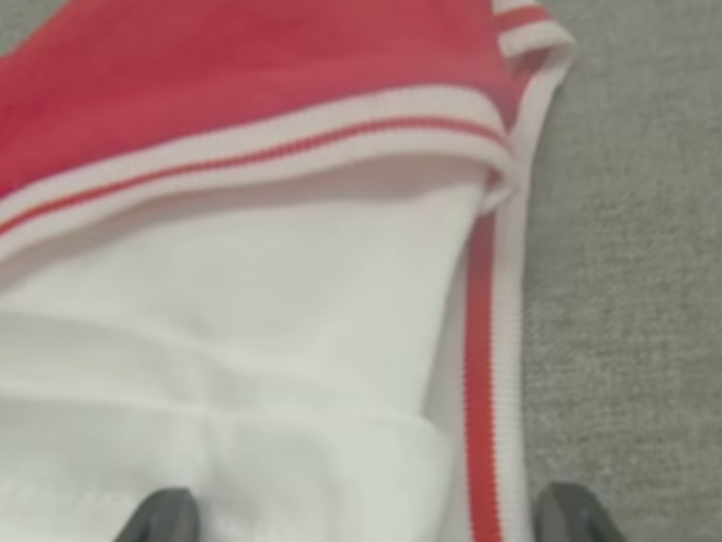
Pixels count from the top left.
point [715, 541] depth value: 9.2 cm
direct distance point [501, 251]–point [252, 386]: 4.2 cm
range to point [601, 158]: 13.8 cm
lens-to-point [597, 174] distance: 13.6 cm
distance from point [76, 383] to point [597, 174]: 8.3 cm
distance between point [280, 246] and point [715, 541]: 6.7 cm
